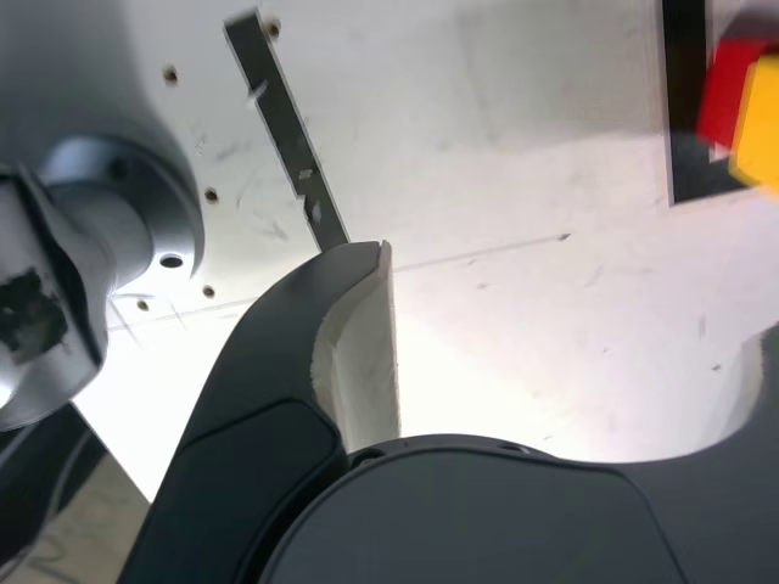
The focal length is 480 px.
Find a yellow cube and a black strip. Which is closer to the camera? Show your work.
Yellow cube: pixel (756, 146), depth ~ 17.4 cm
Black strip: pixel (247, 39), depth ~ 23.6 cm
Depths: 17.4 < 23.6
Answer: yellow cube
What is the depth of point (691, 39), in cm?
20.2
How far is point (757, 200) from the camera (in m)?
0.228
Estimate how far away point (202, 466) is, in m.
0.066
